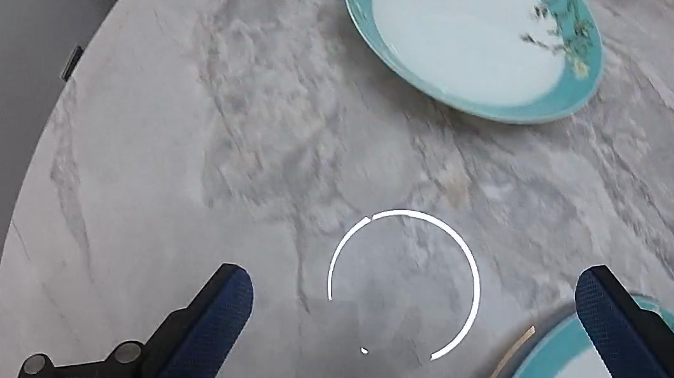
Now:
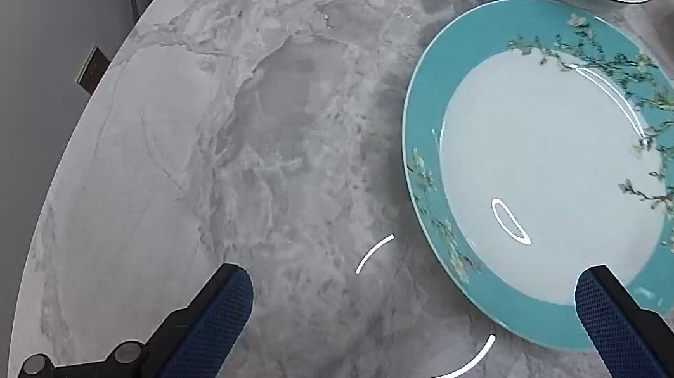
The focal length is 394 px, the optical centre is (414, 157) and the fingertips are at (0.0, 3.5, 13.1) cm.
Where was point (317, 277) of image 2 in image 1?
[287, 89]
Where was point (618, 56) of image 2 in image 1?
out of view
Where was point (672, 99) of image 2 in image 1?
out of view
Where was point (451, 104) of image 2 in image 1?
out of view
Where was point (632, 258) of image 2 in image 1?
[541, 83]
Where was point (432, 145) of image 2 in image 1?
out of view
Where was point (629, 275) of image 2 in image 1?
[540, 95]
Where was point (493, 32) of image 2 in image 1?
out of view
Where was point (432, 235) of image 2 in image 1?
[373, 44]
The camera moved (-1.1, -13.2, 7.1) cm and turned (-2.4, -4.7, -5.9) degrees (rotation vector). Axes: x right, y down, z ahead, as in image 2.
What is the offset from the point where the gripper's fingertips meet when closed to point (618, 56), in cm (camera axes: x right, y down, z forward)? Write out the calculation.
In image 1: out of view, so can't triangulate
Depth by eye: about 26.9 cm
Right of the camera: about 15.8 cm
Down from the camera: about -7.9 cm
From the fingertips = (right, down, depth) - fingertips = (15.8, -7.9, 26.9) - (0.0, 3.5, 13.1) = (15.8, -11.4, 13.8) cm
Would the fingertips close on that exact spot? no
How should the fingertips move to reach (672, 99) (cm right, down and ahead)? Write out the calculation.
In image 1: out of view, so can't triangulate
Depth by eye: about 25.8 cm
Right of the camera: about 20.2 cm
Down from the camera: about -4.5 cm
From the fingertips = (right, down, depth) - fingertips = (20.2, -4.5, 25.8) - (0.0, 3.5, 13.1) = (20.2, -8.0, 12.7) cm
Would the fingertips close on that exact spot? no
